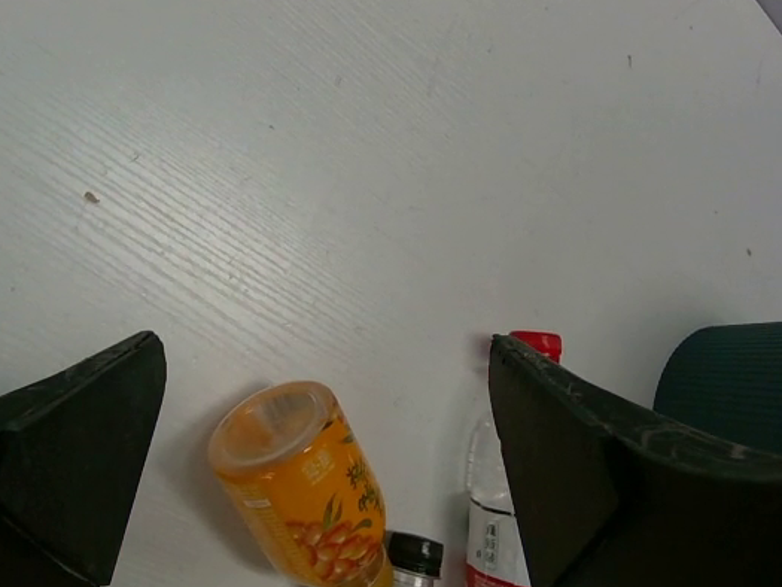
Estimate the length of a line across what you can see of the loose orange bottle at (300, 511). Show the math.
Real size ≈ 5.9 cm
Edge pixels: (254, 535), (374, 475)
Size in the image = √((374 − 254)² + (535 − 475)²) = 134 px
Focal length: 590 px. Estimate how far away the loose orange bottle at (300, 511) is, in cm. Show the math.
Distance = focal length × real size ÷ size in the image = 590 × 5.9 ÷ 134 = 26.0 cm
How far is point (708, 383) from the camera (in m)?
0.413
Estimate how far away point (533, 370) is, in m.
0.114
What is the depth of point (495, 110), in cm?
38.7
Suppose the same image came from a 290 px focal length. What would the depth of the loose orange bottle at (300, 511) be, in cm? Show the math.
Distance = focal length × real size ÷ size in the image = 290 × 5.9 ÷ 134 = 12.8 cm
